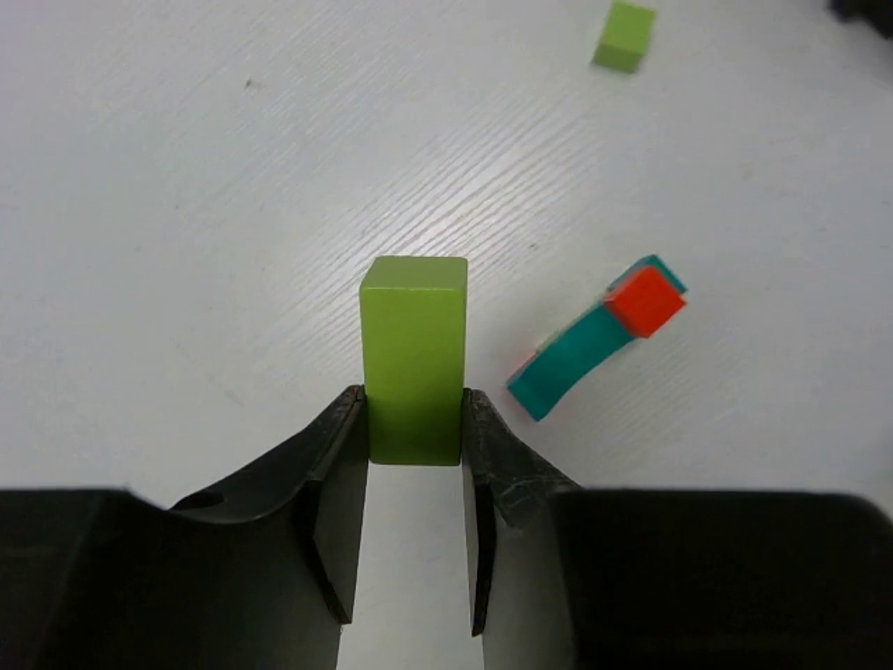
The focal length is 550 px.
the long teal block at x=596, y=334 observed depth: 28.5 cm
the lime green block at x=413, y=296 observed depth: 12.4 cm
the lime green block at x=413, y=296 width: 2.4 cm
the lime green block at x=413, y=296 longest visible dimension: 5.4 cm
